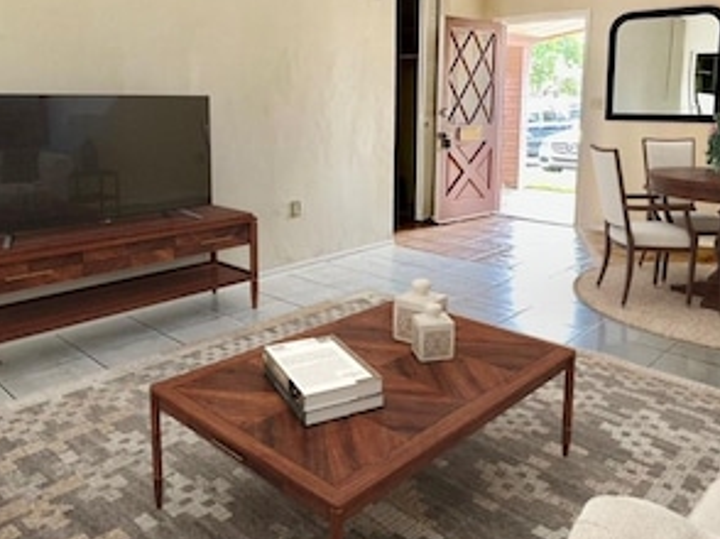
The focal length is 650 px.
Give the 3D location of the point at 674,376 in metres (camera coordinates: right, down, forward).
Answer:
(1.51, 0.48, 3.22)

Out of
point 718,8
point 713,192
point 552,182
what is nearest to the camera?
point 713,192

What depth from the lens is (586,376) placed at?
126 inches

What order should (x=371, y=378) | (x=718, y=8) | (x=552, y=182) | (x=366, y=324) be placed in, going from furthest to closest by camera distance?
(x=552, y=182) > (x=718, y=8) > (x=366, y=324) > (x=371, y=378)

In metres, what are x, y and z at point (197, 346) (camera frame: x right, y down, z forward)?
(-0.86, 0.38, 3.49)

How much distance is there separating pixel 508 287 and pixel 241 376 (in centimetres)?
287

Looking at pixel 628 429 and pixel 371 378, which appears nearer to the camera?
pixel 371 378

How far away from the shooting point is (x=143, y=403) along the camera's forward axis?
9.46 feet

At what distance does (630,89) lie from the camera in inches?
242

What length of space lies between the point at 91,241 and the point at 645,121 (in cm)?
517

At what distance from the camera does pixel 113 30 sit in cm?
361

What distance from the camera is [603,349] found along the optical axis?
3.56 m

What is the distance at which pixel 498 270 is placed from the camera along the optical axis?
511 centimetres

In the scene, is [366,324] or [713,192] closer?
[366,324]

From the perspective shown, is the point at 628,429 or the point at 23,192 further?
the point at 23,192

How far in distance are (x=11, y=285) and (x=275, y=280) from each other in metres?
1.99

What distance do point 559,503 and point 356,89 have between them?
382cm

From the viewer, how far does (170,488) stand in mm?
2317

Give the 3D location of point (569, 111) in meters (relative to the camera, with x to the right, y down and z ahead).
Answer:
(3.65, -2.82, 11.03)

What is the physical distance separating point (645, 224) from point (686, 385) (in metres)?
1.69

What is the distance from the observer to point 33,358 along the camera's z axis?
3.36 metres

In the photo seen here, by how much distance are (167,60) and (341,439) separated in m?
2.95

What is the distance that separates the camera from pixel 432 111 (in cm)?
655
